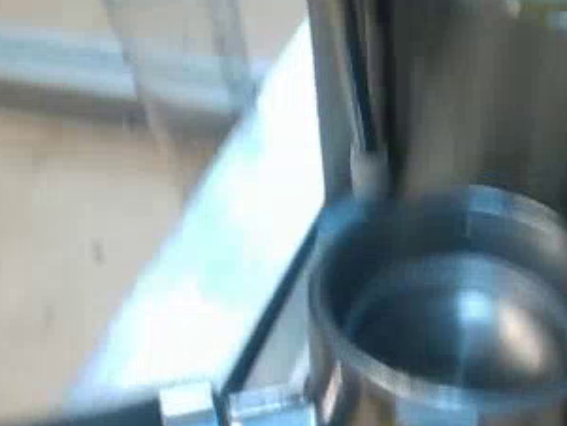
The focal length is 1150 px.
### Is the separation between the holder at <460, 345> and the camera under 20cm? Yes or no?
No.

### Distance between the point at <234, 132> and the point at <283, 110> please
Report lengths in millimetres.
22mm.

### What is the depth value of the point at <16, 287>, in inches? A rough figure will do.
19in.

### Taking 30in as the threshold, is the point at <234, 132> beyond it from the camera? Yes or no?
No.

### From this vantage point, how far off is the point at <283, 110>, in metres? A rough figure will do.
0.47m.

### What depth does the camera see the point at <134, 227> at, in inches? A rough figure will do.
20in.

